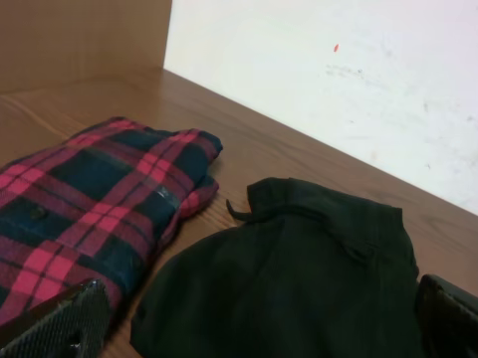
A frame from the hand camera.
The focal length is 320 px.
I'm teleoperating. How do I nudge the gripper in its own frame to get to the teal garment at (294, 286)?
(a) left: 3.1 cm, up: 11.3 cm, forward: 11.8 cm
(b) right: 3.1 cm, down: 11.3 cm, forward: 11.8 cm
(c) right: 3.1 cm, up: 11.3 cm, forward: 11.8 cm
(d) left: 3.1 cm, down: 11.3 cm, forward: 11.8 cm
(b) right: 3.1 cm, down: 11.3 cm, forward: 11.8 cm
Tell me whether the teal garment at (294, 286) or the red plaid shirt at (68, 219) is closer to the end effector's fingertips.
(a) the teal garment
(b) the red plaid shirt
(a) the teal garment
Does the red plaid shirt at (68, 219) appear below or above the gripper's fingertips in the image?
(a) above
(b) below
(a) above
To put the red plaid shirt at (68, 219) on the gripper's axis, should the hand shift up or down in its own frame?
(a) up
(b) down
(b) down
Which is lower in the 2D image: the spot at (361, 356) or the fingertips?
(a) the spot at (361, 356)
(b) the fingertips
(a) the spot at (361, 356)
